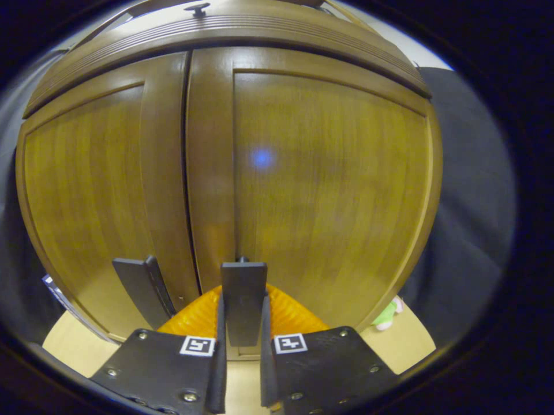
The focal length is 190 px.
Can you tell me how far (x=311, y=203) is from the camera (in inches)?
5.74

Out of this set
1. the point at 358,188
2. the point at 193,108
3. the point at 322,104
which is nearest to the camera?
the point at 193,108

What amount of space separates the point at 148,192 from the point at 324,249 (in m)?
0.158

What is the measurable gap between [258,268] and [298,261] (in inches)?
2.44

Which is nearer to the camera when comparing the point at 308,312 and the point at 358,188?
the point at 308,312

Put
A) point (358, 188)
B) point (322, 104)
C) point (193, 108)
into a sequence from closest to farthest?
1. point (193, 108)
2. point (322, 104)
3. point (358, 188)

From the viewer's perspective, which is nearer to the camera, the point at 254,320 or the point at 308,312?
the point at 308,312

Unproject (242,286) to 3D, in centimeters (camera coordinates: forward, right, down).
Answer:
(11.4, -2.2, 6.2)

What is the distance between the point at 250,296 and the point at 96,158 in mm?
189

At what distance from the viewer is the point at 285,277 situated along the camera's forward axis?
6.70 inches

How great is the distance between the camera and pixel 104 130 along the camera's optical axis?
90 mm

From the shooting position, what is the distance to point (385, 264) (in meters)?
0.195

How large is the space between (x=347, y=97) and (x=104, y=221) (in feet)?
0.843

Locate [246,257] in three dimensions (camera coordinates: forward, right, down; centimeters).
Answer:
(15.0, -2.5, 4.9)

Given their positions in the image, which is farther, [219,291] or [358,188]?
[358,188]

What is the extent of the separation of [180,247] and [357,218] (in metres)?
0.155

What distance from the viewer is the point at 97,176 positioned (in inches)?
4.07

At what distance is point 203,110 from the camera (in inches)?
3.84

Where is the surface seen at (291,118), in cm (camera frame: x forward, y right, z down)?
(11.9, 1.3, -7.3)

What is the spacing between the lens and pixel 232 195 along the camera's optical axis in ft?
0.402

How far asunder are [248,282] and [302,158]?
107 mm

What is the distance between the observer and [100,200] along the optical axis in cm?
11.1

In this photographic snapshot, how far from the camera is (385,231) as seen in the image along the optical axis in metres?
0.174
